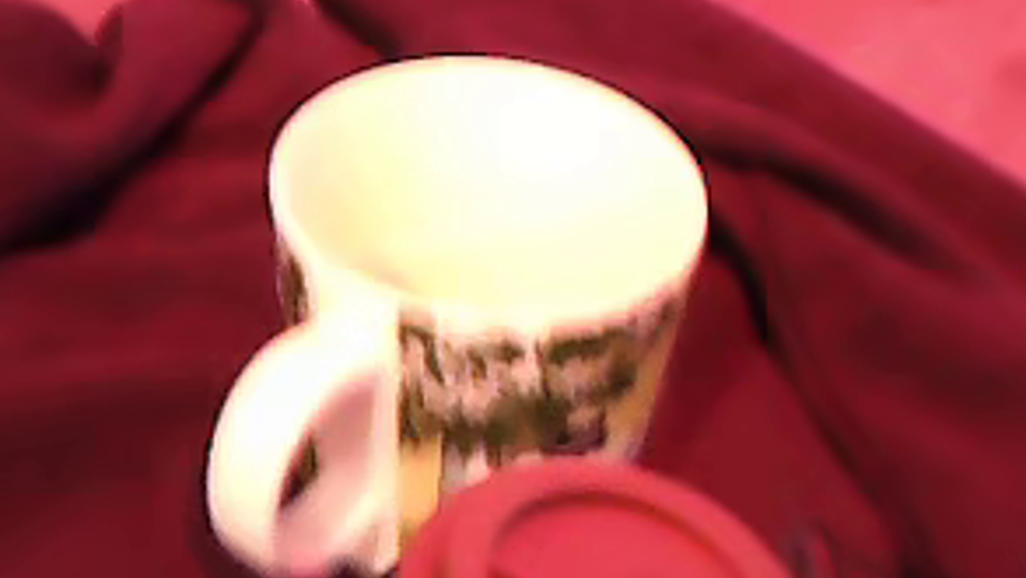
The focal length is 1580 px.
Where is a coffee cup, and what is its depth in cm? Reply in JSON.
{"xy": [484, 215], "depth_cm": 33.8}
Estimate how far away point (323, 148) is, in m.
0.31
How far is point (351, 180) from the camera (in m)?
0.32
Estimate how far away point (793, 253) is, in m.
0.39
